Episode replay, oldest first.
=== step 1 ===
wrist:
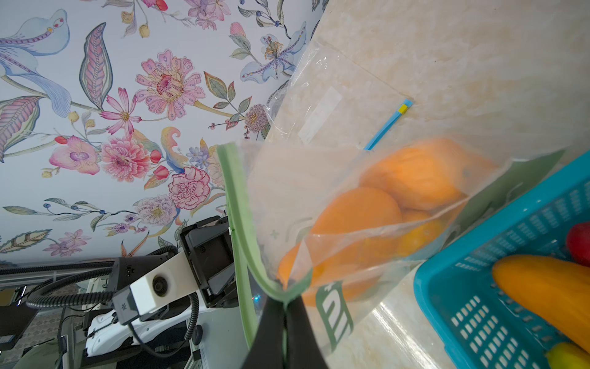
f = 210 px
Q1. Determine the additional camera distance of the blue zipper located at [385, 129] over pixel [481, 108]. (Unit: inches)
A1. around 4 inches

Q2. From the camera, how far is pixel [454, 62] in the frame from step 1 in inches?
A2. around 12 inches

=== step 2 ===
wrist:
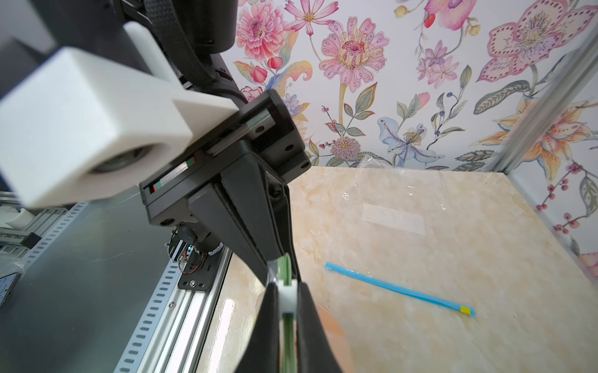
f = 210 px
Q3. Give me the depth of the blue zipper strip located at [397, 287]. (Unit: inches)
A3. around 16 inches

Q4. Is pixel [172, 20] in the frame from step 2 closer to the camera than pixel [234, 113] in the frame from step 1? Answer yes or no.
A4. yes

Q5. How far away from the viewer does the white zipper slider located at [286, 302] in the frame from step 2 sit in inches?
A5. around 3 inches

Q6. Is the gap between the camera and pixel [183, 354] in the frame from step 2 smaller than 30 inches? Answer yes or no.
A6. yes

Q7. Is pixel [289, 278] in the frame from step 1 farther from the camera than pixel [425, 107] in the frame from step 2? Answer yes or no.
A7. no

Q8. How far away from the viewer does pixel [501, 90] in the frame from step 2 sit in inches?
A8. around 19 inches

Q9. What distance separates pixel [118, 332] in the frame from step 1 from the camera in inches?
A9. around 13 inches

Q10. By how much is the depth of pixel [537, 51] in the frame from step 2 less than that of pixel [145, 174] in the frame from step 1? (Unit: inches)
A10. 6 inches

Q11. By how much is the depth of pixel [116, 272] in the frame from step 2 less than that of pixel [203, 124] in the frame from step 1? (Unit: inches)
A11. 5 inches

